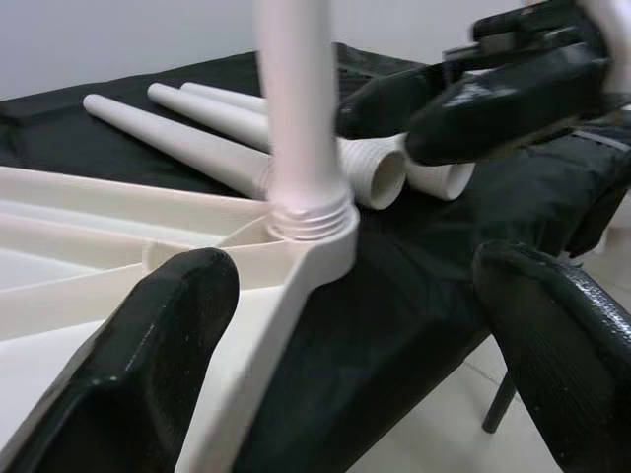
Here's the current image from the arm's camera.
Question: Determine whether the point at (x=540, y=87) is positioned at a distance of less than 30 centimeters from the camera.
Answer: Yes.

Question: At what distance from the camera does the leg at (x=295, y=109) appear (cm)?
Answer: 19.6 centimeters.

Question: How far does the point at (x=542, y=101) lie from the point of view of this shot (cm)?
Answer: 12.1 centimeters.

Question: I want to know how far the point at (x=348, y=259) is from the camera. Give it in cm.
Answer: 24.4 centimeters.

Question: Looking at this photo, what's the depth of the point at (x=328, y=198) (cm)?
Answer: 22.1 centimeters.

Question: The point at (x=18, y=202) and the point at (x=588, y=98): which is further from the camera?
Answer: The point at (x=18, y=202).

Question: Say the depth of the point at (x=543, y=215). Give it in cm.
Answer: 30.7 centimeters.

